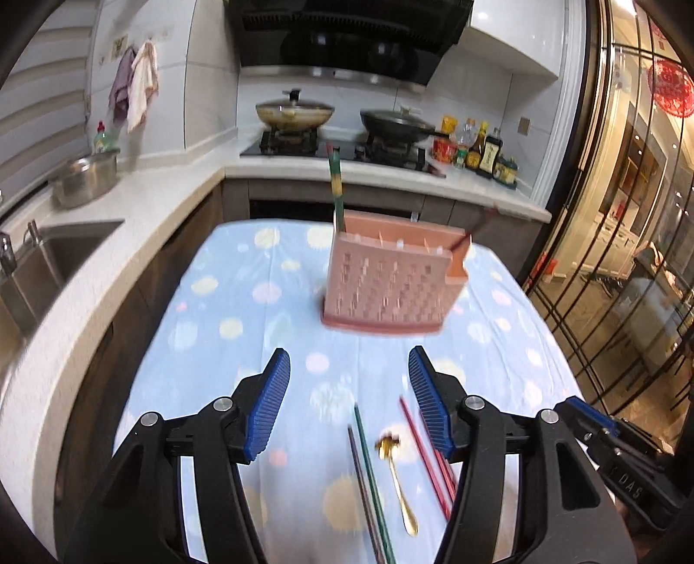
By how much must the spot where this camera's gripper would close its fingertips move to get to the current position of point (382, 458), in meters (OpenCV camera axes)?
(0.037, 0.152, 0.105)

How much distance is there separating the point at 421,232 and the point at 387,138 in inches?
31.88

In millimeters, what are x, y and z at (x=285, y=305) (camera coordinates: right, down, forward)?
(-91, 35, 385)

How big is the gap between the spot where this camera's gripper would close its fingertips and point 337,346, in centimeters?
22.0

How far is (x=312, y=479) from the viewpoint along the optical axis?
20.8cm

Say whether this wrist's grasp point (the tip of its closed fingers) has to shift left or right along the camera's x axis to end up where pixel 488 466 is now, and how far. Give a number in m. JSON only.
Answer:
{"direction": "right", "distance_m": 0.034}

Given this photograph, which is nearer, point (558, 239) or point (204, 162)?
point (204, 162)

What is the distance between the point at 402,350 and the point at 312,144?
0.903 metres

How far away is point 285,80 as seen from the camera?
0.996 meters

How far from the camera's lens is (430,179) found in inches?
33.44

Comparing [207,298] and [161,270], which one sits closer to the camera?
[207,298]

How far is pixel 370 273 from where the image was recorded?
30.7 cm

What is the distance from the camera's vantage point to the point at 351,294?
331mm

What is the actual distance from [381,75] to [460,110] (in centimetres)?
49.4

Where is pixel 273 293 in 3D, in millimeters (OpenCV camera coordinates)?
(-113, 19, 398)

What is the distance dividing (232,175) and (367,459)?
2.692 feet

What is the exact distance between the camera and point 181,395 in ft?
0.803

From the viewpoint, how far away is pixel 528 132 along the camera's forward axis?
3.190 feet

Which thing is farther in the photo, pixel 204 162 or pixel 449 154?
pixel 449 154

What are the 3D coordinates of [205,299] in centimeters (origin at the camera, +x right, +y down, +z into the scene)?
(-21.6, 2.7, 36.4)

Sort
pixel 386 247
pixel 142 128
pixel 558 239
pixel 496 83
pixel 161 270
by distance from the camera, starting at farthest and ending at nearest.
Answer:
pixel 496 83 → pixel 558 239 → pixel 142 128 → pixel 161 270 → pixel 386 247

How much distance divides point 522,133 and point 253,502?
64.61 inches

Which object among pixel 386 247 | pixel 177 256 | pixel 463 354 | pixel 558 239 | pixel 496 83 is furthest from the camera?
pixel 496 83

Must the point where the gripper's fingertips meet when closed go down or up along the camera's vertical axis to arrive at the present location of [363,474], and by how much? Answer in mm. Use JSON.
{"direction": "down", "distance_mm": 161}

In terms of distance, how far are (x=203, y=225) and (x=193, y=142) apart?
0.353 metres

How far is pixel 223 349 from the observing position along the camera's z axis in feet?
1.004

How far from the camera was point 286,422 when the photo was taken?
0.252 metres
